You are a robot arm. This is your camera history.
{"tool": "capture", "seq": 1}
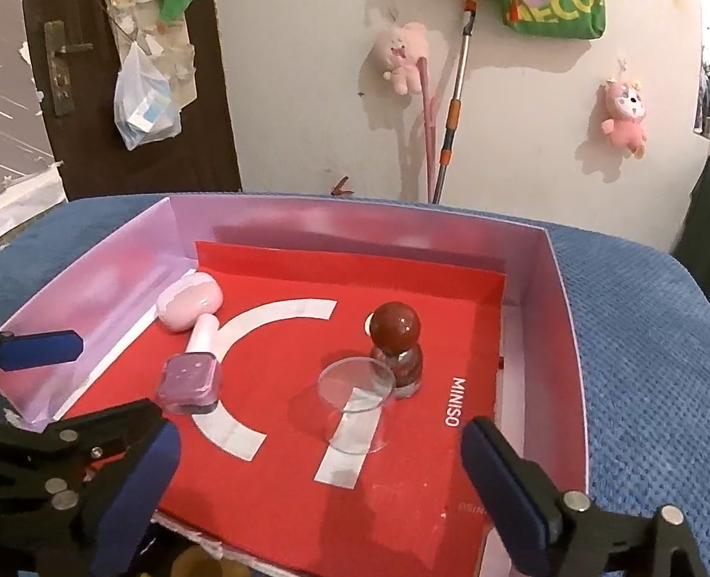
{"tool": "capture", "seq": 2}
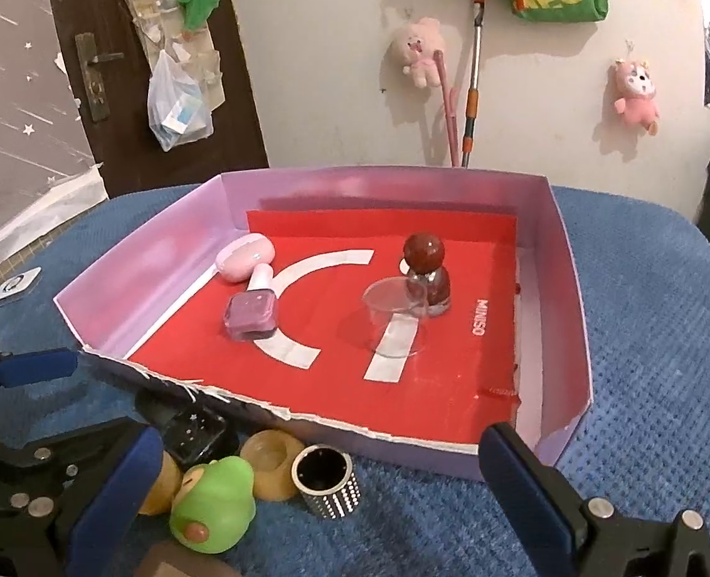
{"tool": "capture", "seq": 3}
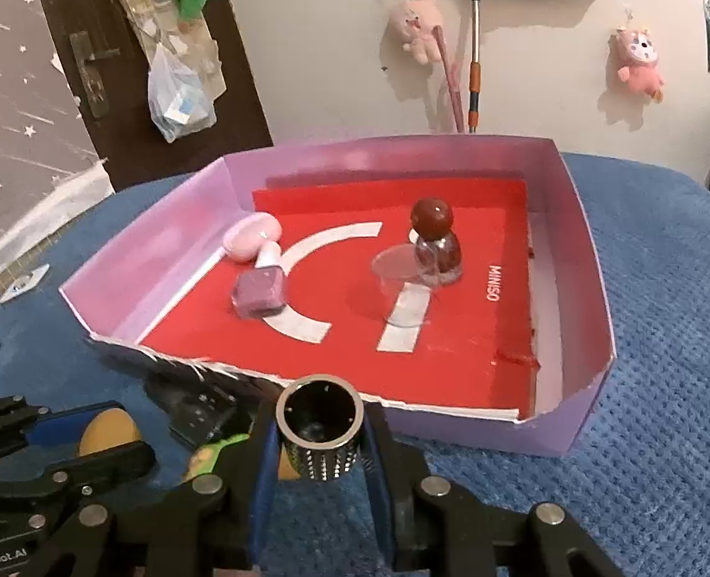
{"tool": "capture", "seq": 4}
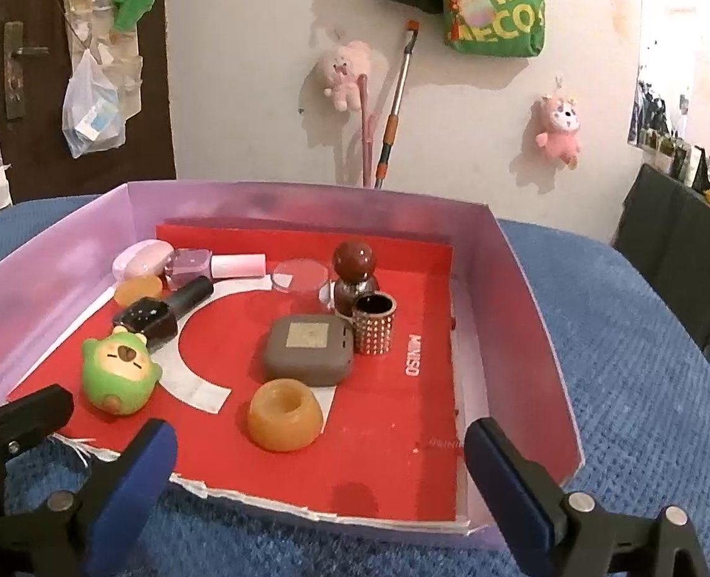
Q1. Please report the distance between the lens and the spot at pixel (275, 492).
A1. 14.4 centimetres

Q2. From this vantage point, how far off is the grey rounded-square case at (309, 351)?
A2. 19.8 centimetres

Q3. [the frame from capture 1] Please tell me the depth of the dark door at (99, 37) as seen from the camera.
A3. 68.3 centimetres

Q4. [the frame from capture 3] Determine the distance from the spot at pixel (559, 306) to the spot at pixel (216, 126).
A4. 129.4 centimetres

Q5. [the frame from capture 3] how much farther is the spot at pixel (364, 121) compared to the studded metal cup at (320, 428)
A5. 124.3 centimetres

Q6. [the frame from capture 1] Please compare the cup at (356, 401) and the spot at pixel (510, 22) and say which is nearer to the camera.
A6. The cup at (356, 401)

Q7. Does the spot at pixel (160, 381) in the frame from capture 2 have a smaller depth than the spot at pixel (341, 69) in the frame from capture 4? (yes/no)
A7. Yes

